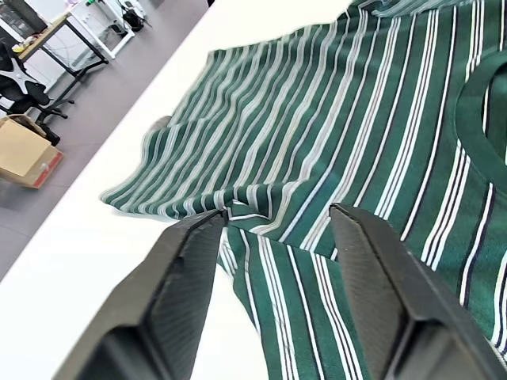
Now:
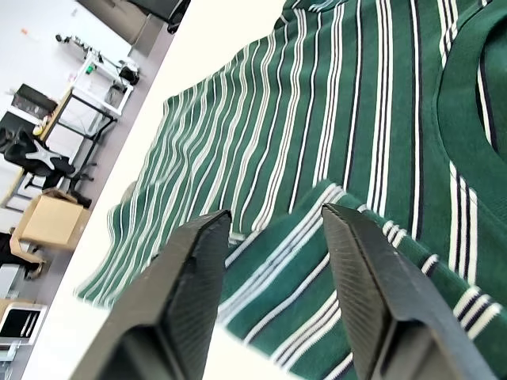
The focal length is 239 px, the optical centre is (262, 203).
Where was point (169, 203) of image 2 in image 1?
[213, 138]
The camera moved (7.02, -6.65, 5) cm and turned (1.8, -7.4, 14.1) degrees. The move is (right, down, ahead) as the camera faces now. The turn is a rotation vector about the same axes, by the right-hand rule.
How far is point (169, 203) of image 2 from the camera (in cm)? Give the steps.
In image 1: (213, 138)
Lens distortion: small
Without the rotation = (213, 138) rotated by (-1.8, 7.4, -14.1) degrees = (232, 157)
Shift in x = 232 - 169 = 63 px
Pixels from centre = 232 - 262 = -30 px
Depth = (focal length · move right - pixels from centre · move ahead) / shift = (239 · 7.02 - (-30) · 5) / 63 = (1677.78 - (-150)) / 63 = 1827.78 / 63 = 29.0 cm
